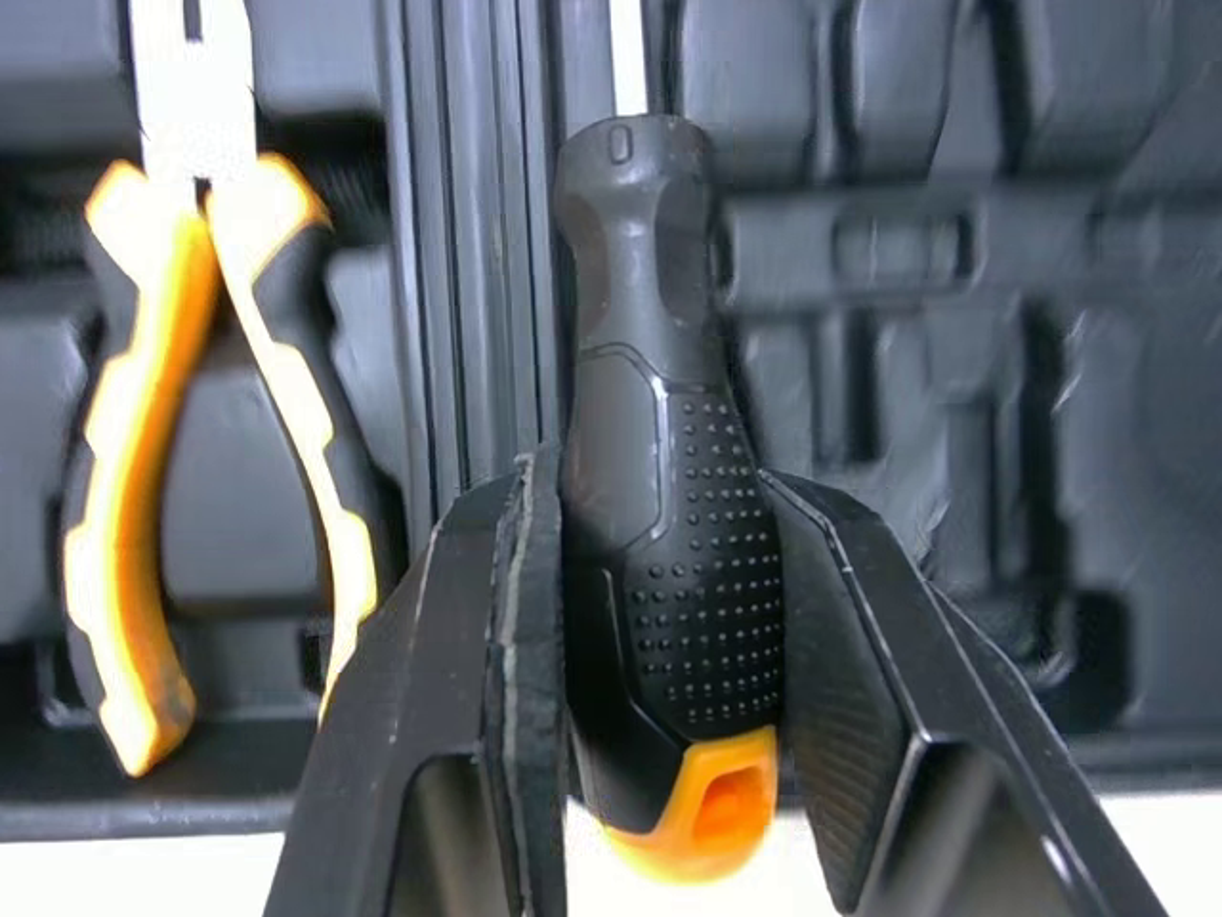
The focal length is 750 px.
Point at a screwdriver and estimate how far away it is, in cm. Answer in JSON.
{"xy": [673, 549], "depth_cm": 7.6}
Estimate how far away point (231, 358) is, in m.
0.128
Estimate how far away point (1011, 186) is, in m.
0.124
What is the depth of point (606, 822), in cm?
8.1
